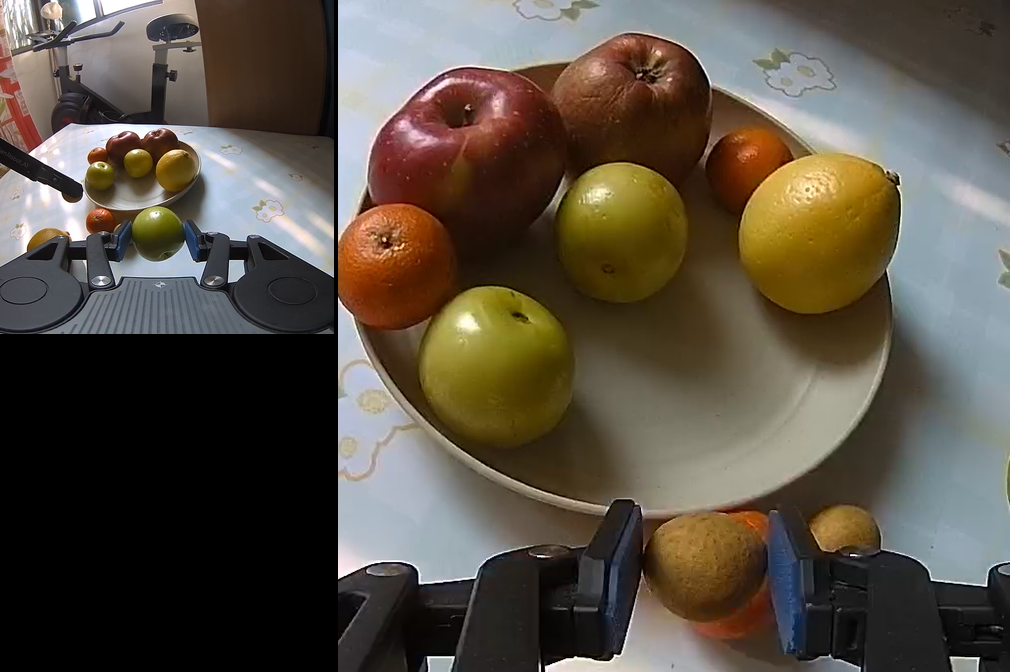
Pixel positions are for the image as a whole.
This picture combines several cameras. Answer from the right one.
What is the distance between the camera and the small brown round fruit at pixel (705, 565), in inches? Estimated at 5.2 in.
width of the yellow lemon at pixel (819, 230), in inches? 2.3 in wide.
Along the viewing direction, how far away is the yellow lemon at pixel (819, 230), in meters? 0.245 m from the camera.
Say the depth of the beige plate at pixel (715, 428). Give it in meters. The beige plate at pixel (715, 428) sits about 0.252 m away.
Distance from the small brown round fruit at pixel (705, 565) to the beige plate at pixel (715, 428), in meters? Estimated: 0.122 m.
